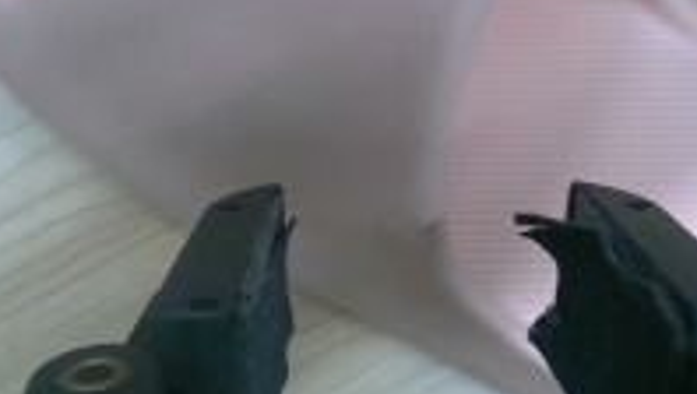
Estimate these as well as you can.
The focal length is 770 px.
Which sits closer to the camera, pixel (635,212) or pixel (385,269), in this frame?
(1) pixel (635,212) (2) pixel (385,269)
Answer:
(1) pixel (635,212)
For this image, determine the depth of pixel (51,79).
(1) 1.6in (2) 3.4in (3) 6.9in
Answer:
(3) 6.9in
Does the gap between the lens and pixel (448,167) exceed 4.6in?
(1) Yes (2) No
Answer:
(1) Yes
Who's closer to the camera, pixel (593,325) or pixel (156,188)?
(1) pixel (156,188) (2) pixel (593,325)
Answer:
(2) pixel (593,325)
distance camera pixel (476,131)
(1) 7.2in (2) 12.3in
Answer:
(1) 7.2in
